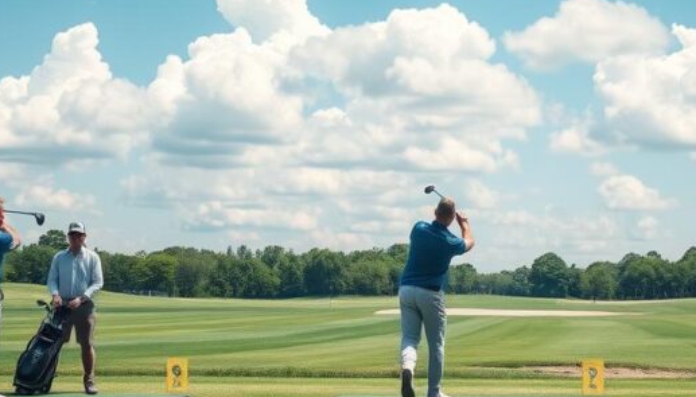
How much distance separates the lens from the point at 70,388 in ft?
59.9

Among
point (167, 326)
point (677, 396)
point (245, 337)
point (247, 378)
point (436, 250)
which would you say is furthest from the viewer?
point (167, 326)

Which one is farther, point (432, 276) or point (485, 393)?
point (485, 393)

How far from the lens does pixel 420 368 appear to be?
2987 cm

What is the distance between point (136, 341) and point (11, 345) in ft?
14.7

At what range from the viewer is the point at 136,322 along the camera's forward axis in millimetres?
73440

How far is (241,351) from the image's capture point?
37716 millimetres

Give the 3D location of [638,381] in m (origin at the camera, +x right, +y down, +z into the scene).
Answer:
(5.33, 3.37, 21.37)

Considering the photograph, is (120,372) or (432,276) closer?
(432,276)

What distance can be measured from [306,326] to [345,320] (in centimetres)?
993

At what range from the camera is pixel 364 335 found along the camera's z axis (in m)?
50.9

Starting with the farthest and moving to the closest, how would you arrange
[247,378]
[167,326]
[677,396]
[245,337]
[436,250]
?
[167,326] > [245,337] > [247,378] > [677,396] > [436,250]

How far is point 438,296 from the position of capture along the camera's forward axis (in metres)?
14.2

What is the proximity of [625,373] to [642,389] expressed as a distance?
7.76 m

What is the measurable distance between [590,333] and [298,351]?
1871 centimetres

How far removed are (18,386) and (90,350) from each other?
106 centimetres

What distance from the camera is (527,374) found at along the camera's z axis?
23756 millimetres

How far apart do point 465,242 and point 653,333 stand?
128 ft

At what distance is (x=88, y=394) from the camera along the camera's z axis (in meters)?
16.1

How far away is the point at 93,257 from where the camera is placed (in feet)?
54.0

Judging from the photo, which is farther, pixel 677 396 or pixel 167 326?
pixel 167 326

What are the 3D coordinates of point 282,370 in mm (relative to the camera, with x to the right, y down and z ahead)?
(-1333, 3527, 24443)

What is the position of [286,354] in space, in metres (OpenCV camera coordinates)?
(-1.80, 4.60, 35.13)
